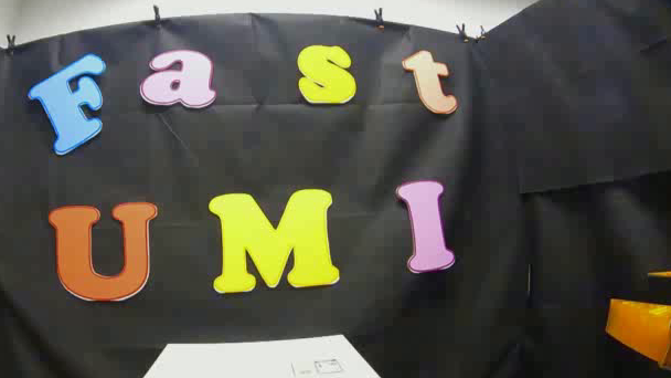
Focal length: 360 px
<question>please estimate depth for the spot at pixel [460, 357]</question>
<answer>94.2 cm.</answer>
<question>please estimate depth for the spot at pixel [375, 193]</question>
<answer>98.7 cm.</answer>
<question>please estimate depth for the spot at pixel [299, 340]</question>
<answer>64.6 cm.</answer>
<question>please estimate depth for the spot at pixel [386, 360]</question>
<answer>88.2 cm.</answer>
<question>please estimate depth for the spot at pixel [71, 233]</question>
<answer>69.9 cm.</answer>
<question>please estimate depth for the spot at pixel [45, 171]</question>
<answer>70.6 cm.</answer>
